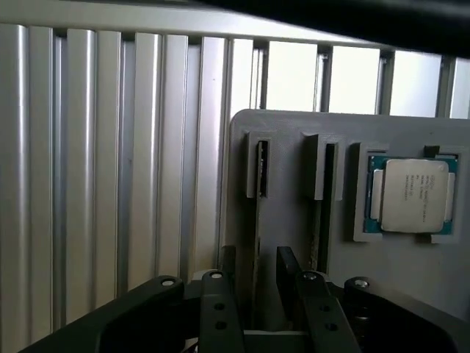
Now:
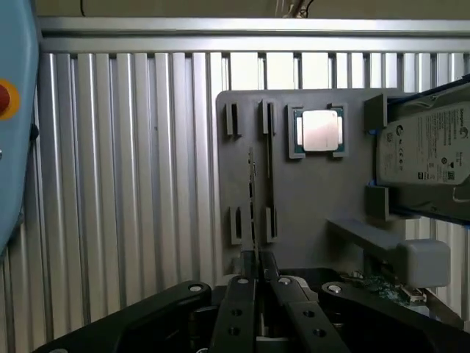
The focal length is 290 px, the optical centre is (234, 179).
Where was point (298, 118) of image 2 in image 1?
[377, 171]
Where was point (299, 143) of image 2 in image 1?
[375, 215]
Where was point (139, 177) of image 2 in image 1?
[94, 243]
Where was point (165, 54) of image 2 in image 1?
[154, 36]
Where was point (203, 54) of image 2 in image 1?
[220, 41]
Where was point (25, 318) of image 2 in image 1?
out of view
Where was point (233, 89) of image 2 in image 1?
[267, 103]
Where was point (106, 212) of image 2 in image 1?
[36, 297]
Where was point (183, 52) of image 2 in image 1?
[187, 35]
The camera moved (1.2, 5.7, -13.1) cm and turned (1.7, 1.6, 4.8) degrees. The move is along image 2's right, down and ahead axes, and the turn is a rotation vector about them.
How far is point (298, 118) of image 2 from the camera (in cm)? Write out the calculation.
Same point in image 1: (377, 171)
Lens distortion: small
Without the rotation = (377, 171) rotated by (-1.7, -1.6, -4.8) degrees = (366, 168)
Parallax in x = 366 - 298 = 68 px
Pixels from centre = 366 - 234 = 132 px
Depth = (focal length · move right - pixels from centre · move ahead) / parallax = (290 · 1.2 - 132 · (-13.1)) / 68 = (348 - (-1729.2)) / 68 = 2077.2 / 68 = 30.5 cm
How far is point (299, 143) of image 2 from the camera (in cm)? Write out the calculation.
Same point in image 1: (375, 215)
Lens distortion: small
Without the rotation = (375, 215) rotated by (-1.7, -1.6, -4.8) degrees = (368, 212)
Parallax in x = 368 - 299 = 69 px
Pixels from centre = 368 - 234 = 134 px
Depth = (focal length · move right - pixels from centre · move ahead) / parallax = (290 · 1.2 - 134 · (-13.1)) / 69 = (348 - (-1755.4)) / 69 = 2103.4 / 69 = 30.5 cm
